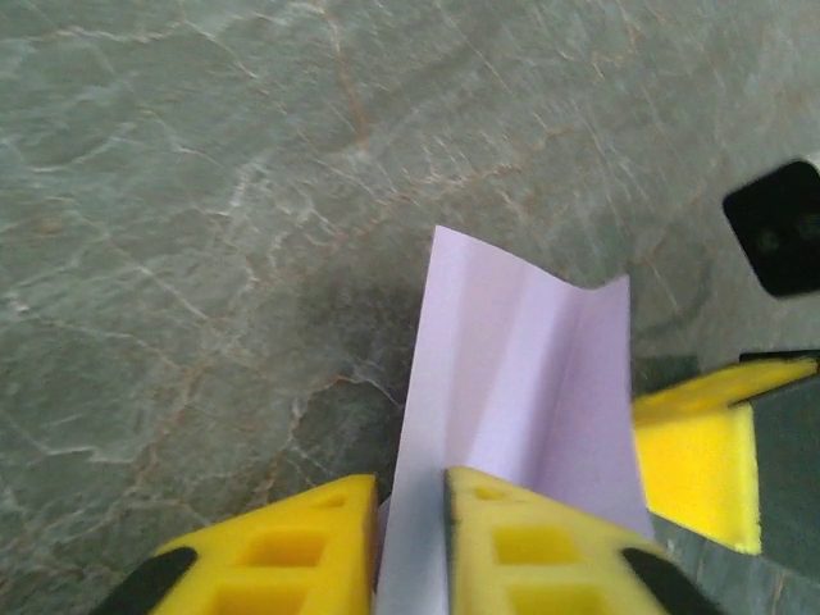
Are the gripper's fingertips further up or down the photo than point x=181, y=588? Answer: up
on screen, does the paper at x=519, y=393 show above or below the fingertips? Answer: above
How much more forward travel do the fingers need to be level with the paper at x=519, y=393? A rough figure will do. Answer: 42 millimeters
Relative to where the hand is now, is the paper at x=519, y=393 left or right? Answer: right
